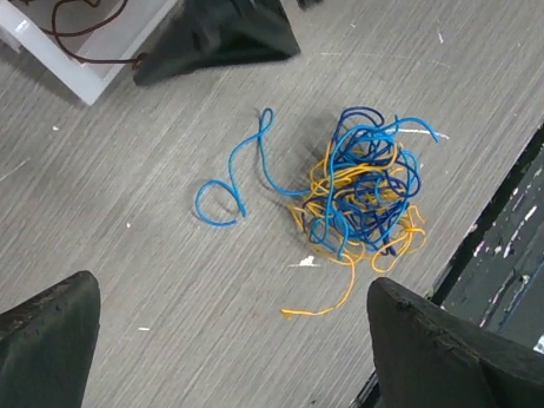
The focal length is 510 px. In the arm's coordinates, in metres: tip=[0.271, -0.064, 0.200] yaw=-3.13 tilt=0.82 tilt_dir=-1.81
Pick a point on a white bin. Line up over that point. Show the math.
White bin: at (17, 20)
Spot straight below the gripper: (160, 226)
Offset right in the image ≈ -0.072 m
Offset up in the image ≈ 0.101 m
Image right, in the arm's axes = (cos(yaw), sin(yaw)) = (cos(-3.13), sin(-3.13)) = (-1.000, -0.012)
Image up, in the arm's axes = (-sin(yaw), cos(yaw)) = (0.012, -1.000)
Move = offset right × image right + offset up × image up = -0.072 × (-1.000, -0.012) + 0.101 × (0.012, -1.000) = (0.073, -0.100) m
Target = tip + move = (0.271, -0.064) + (0.073, -0.100) = (0.344, -0.164) m
Length of the move = √(0.073² + (-0.100)²) = 0.124 m
Lined up before moving (within 0.02 m)? 0.124 ≥ 0.02, so no
